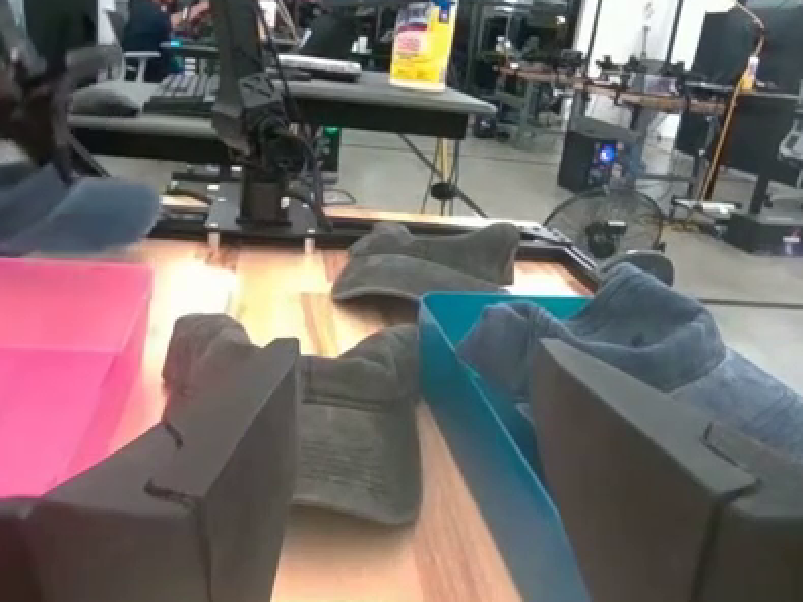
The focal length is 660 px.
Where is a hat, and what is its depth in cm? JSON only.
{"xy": [403, 267], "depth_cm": 61.8}
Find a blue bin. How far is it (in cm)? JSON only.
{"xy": [484, 426], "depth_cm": 35.2}
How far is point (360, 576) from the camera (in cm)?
31.5
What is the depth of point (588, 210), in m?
3.440
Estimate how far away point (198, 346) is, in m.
0.401
